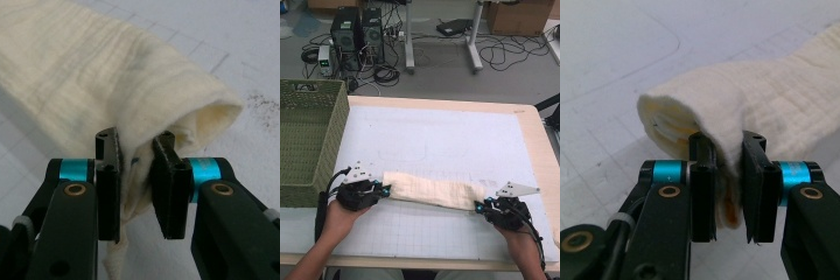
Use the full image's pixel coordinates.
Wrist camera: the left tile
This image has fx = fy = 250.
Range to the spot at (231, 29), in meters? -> about 0.186 meters
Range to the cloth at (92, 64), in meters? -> about 0.121 meters
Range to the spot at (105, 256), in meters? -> about 0.095 meters
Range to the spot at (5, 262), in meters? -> about 0.045 meters
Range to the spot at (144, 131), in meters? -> about 0.088 meters
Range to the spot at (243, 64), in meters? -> about 0.168 meters
